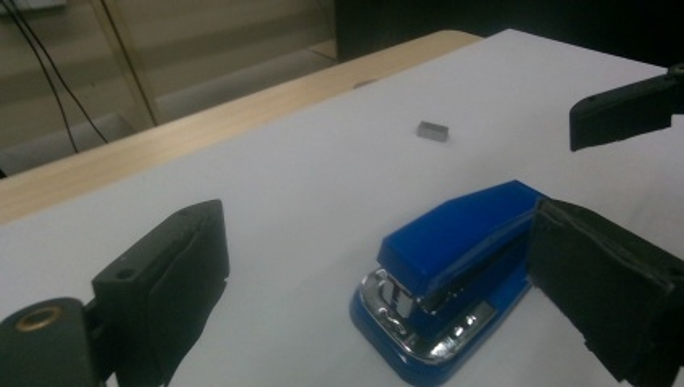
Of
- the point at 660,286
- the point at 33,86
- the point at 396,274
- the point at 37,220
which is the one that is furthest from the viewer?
the point at 33,86

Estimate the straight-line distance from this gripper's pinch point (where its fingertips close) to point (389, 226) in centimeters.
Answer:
11.1

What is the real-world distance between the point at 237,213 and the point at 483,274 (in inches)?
6.02

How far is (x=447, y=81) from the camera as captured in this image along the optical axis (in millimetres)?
373

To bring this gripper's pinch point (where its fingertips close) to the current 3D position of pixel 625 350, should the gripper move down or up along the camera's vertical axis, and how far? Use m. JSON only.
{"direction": "down", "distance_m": 0.021}

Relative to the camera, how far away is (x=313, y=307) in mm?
180

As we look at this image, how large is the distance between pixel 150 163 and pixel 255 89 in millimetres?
1280

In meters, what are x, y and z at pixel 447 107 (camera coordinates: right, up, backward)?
(0.100, 0.082, -0.332)

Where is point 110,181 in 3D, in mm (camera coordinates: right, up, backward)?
(-195, 11, -293)

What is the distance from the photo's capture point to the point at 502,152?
0.28 m

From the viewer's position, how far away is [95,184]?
0.948 ft

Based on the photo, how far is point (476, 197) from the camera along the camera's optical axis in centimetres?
16.4

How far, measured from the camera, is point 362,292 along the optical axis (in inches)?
6.66

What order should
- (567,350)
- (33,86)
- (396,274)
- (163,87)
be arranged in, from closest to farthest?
(396,274), (567,350), (33,86), (163,87)

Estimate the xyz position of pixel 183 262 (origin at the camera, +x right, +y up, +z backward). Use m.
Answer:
(-0.032, -0.014, -0.071)

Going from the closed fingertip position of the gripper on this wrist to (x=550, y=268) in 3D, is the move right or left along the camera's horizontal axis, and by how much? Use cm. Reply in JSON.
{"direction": "right", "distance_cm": 4.0}

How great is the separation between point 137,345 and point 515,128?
0.32 metres

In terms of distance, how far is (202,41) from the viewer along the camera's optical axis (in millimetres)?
1316

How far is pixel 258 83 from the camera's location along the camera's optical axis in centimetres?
151.3

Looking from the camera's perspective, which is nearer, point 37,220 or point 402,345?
point 402,345

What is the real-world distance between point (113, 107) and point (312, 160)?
124.7 centimetres

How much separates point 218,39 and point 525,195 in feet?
4.71

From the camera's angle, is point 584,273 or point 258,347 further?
point 258,347

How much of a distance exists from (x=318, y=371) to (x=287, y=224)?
93mm

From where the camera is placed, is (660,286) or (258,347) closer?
(660,286)

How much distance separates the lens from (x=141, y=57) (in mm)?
1202

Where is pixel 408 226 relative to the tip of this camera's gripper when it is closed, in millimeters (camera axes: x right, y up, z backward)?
(17, -6, -26)
